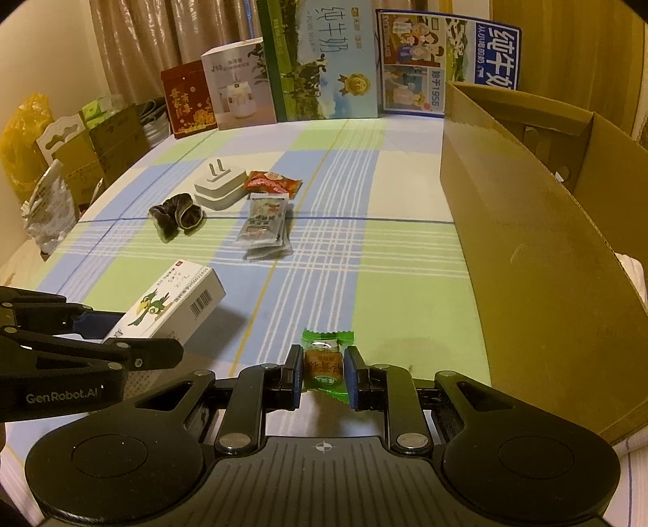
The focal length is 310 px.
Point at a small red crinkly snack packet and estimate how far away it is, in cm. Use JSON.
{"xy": [259, 182], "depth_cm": 34.2}
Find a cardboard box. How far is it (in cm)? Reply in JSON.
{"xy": [563, 317], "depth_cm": 9.0}
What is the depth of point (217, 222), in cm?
33.3
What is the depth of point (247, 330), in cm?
22.3
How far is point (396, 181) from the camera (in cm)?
35.2
